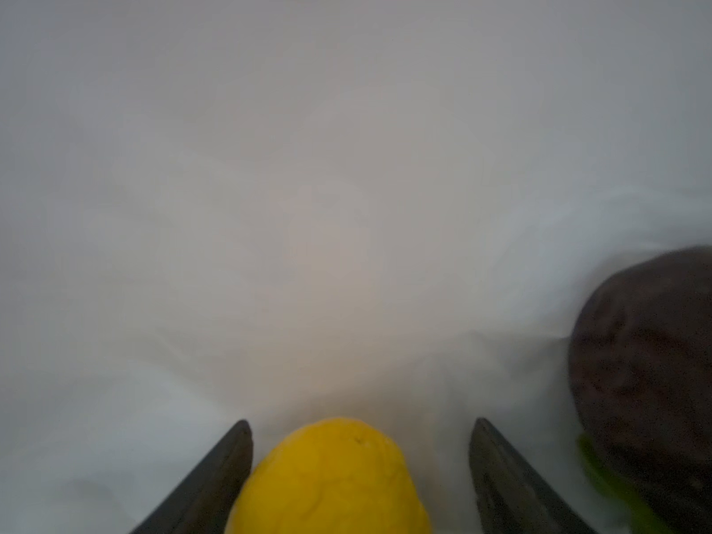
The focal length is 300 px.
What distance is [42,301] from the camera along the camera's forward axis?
7.10 inches

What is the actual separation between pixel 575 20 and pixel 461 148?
0.233 ft

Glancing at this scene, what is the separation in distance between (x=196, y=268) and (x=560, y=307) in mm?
158

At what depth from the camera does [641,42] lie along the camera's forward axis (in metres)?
0.11

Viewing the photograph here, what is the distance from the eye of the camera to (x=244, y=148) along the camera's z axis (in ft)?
0.54

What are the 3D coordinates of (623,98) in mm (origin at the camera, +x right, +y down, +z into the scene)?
(101, -60, 110)

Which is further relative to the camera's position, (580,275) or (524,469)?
(580,275)

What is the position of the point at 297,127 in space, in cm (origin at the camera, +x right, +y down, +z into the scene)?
(-3.0, -6.9, 15.7)

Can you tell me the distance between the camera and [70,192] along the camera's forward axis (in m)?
0.20

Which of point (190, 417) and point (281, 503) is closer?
point (281, 503)

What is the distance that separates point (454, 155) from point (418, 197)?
2.3 centimetres

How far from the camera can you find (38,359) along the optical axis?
168 mm

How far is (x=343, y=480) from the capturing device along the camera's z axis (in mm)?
75

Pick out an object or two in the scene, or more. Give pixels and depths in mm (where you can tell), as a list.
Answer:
- yellow fruit [334,481]: 75 mm
- dark fruit [690,393]

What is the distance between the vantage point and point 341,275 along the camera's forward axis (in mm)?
126

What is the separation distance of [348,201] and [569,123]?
92 mm

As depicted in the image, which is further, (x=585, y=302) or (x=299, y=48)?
(x=299, y=48)

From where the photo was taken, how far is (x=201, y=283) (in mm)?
148
